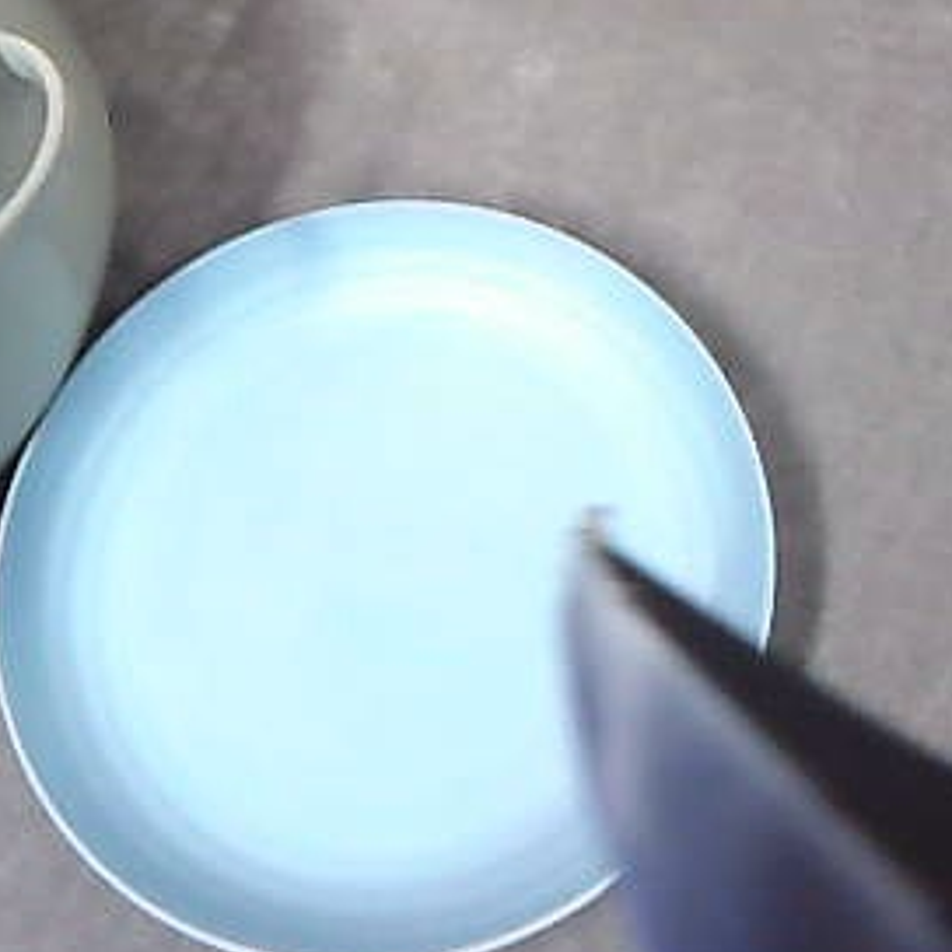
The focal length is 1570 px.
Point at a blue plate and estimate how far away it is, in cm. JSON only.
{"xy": [295, 502], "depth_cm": 42.9}
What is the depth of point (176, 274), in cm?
44.8
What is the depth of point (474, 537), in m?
0.410
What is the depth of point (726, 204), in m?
0.439
